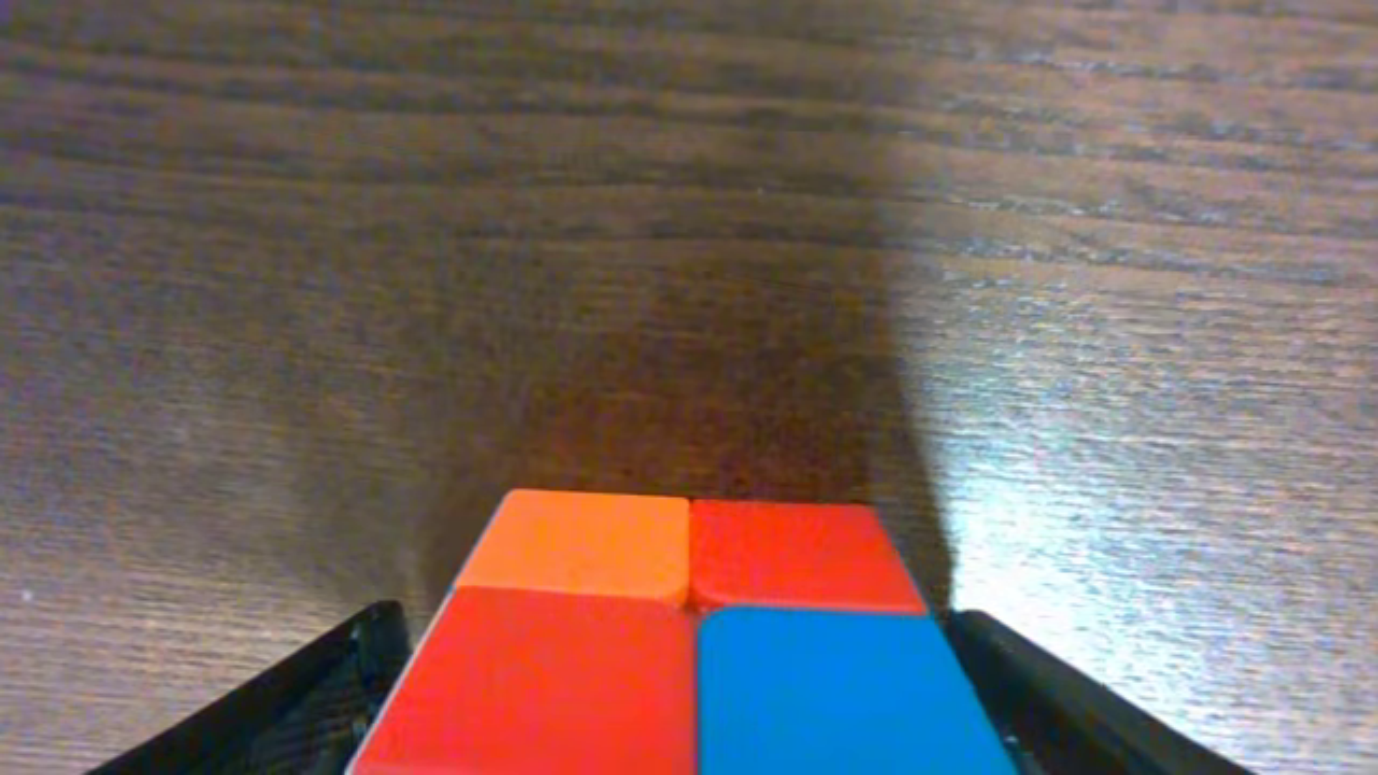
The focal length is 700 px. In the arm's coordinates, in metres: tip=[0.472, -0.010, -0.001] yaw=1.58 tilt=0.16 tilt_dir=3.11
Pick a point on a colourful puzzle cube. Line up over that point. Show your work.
Colourful puzzle cube: pixel (690, 644)
Spot straight below the gripper: (681, 617)
Offset right in the picture ≈ 0.001 m
Offset up in the picture ≈ 0.020 m (as if seen from straight overhead; perspective puts the point's pixel below the landing spot)
Picture right, in the arm's axes = (cos(yaw), sin(yaw)) = (cos(1.58), sin(1.58)) = (-0.009, 1.000)
Picture up, in the arm's axes = (-sin(yaw), cos(yaw)) = (-1.000, -0.009)
Move = offset right × picture right + offset up × picture up = 0.001 × (-0.009, 1.000) + 0.020 × (-1.000, -0.009) = (-0.020, 0.001) m
New position = tip + move = (0.472, -0.010) + (-0.020, 0.001) = (0.452, -0.009) m
Length of the move = √((-0.020)² + 0.001²) = 0.02002 m
Lined up before moving (within 0.02 m)? 0.02002 ≥ 0.02, so no
